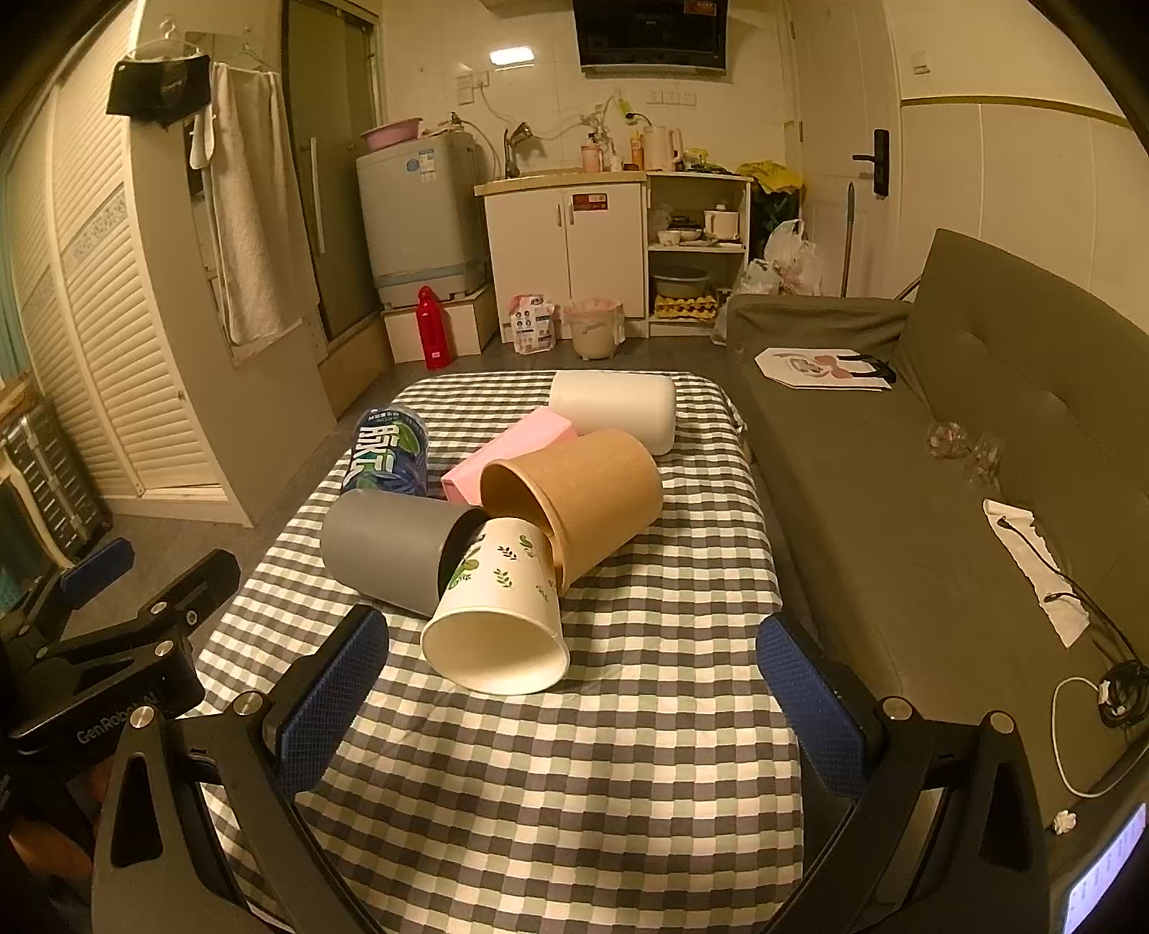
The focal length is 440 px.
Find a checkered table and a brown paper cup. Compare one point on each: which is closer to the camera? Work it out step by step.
Checkered table: pixel (575, 777), depth ≈ 17.9 cm
Brown paper cup: pixel (582, 496), depth ≈ 23.7 cm
Comparison: 17.9 < 23.7
Closer to the camera: checkered table
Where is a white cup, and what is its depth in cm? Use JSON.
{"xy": [618, 407], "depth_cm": 34.8}
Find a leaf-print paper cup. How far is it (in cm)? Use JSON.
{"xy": [503, 611], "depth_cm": 18.7}
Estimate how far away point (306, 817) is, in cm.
14.9
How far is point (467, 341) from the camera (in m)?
1.976
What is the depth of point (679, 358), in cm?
180.5
